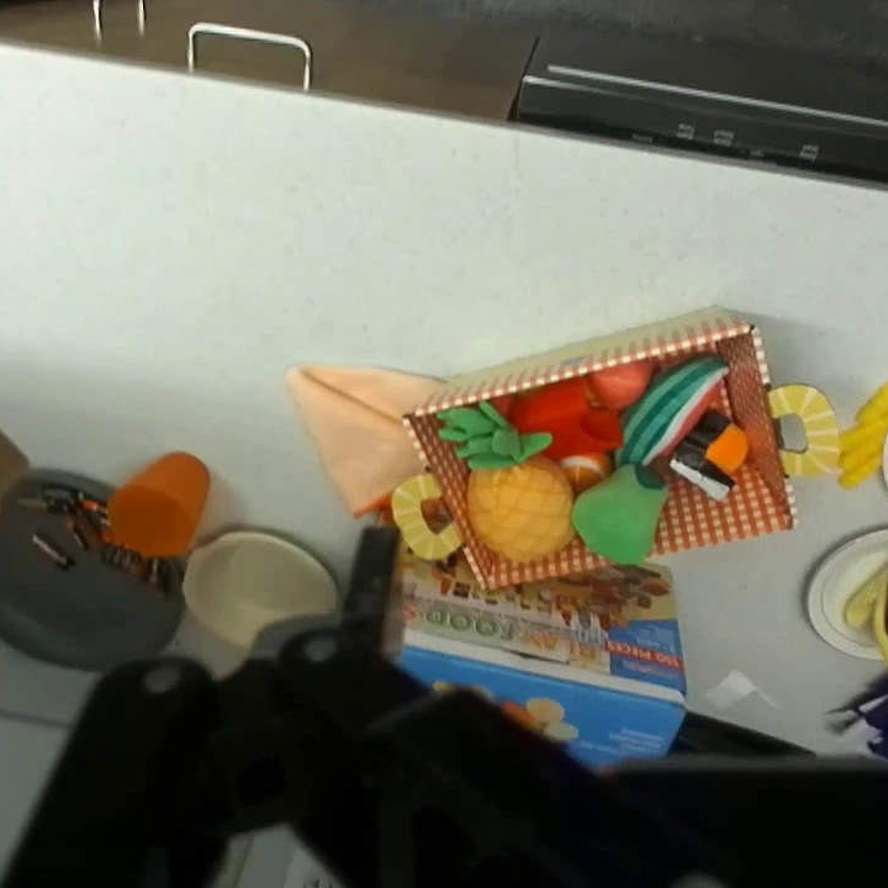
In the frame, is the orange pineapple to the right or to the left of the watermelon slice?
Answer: Left.
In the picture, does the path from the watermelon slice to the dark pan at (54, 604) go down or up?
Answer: Down.
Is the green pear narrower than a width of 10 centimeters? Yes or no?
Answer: Yes.
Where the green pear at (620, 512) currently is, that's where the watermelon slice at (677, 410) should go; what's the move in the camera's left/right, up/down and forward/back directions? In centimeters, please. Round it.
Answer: Left: 5 centimeters, down: 8 centimeters, back: 0 centimeters.
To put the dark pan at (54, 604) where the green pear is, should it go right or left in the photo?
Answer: Right.
